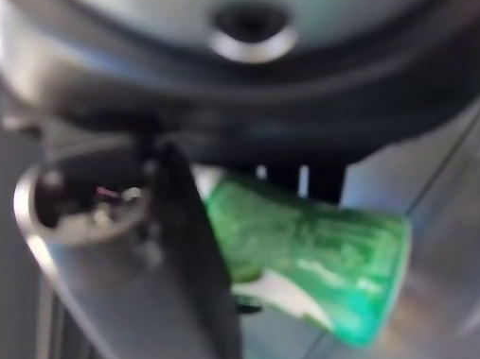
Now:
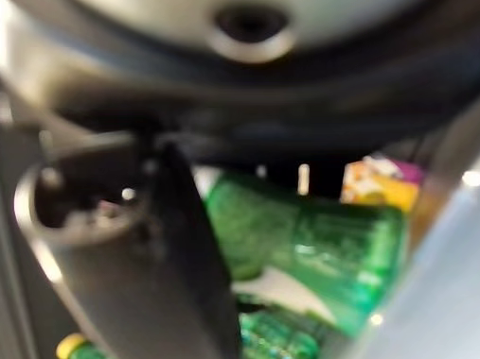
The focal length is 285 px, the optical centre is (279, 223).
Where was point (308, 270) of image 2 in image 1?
moved
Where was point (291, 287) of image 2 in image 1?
moved
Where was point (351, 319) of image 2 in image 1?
moved
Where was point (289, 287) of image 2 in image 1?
moved
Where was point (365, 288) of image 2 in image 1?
moved
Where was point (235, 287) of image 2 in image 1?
on the gripper
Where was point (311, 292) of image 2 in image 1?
moved
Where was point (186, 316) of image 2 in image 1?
on the gripper
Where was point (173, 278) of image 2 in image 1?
on the gripper
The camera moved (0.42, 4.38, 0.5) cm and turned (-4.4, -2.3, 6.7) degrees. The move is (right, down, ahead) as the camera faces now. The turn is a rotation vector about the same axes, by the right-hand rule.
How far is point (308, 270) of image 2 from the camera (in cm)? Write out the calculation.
Match in image 1: it moved, so can't triangulate
Depth ~ 7.8 cm
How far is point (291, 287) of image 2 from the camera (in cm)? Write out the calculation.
Match in image 1: it moved, so can't triangulate
Depth ~ 7.9 cm
